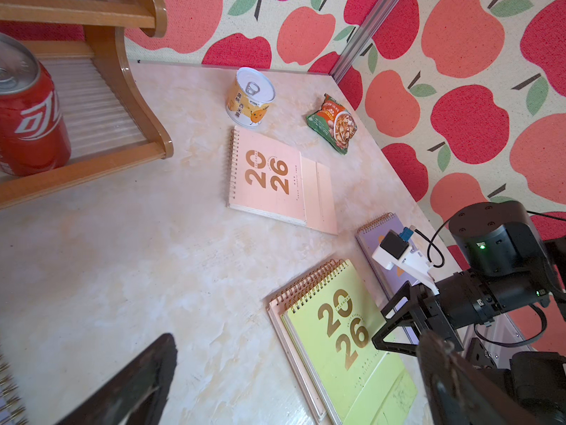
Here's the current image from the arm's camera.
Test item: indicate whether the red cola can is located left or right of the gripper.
left

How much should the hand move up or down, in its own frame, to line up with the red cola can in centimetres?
up: 4.6

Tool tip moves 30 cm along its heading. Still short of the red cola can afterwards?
nope

